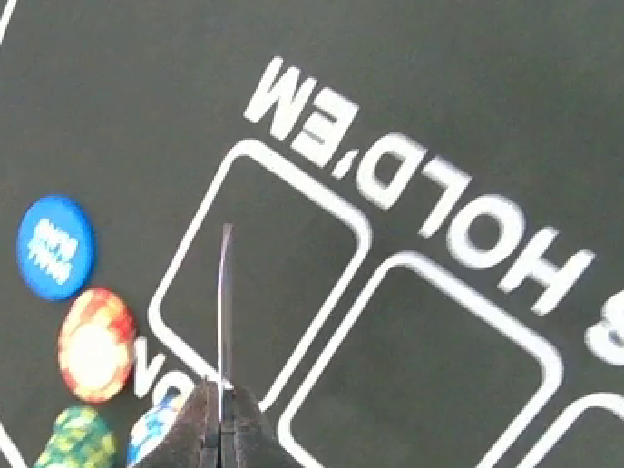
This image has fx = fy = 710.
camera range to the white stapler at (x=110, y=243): no white stapler in this image
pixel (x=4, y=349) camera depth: 36 centimeters
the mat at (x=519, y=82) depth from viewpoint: 24 centimeters
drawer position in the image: not in the image
